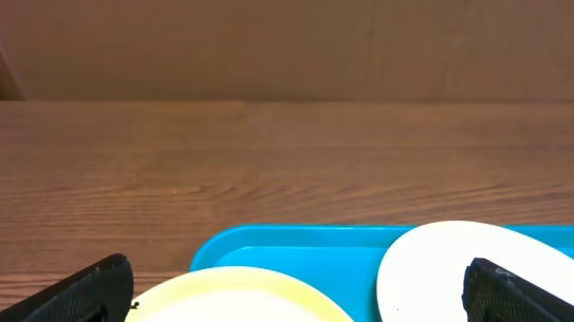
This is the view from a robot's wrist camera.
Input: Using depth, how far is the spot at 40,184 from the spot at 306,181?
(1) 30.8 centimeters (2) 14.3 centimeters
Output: (1)
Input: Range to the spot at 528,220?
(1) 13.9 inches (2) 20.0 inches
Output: (1)
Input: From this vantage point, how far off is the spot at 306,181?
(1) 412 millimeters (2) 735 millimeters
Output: (1)
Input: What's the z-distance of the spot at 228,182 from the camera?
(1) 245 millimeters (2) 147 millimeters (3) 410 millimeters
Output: (3)
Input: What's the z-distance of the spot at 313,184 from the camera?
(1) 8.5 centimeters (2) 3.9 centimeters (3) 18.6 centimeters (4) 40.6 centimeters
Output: (4)
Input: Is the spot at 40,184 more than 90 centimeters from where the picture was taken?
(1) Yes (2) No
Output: (2)
